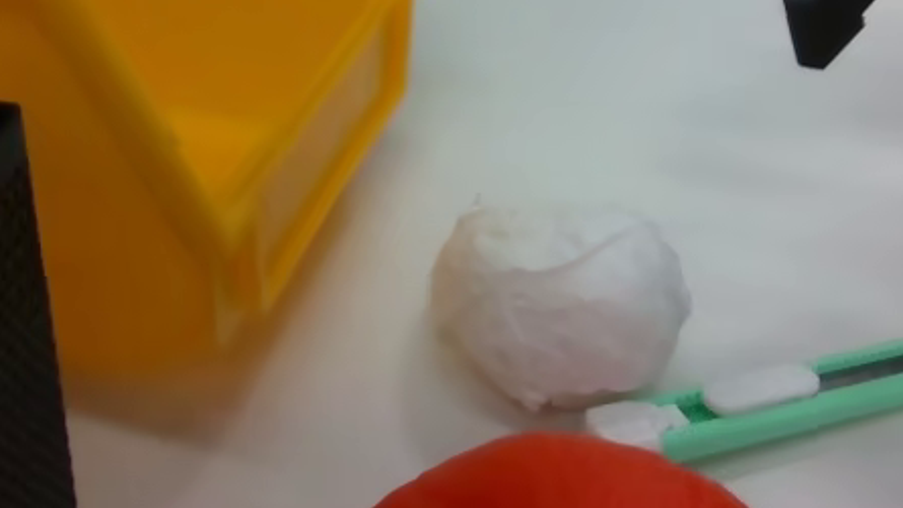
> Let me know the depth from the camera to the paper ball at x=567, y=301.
About 26.4cm
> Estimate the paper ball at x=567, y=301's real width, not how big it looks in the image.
About 5.7cm
